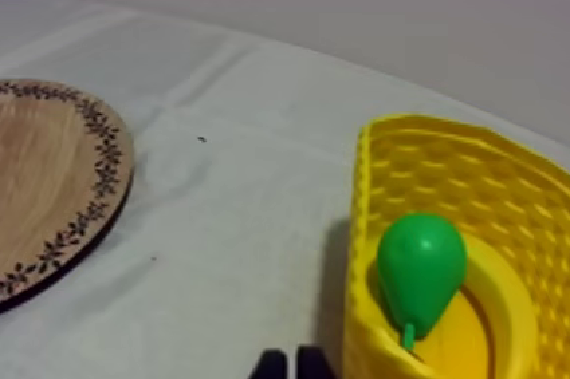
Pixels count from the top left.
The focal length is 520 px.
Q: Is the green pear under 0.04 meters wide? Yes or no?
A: No
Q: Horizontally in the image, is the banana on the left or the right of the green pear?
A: Right
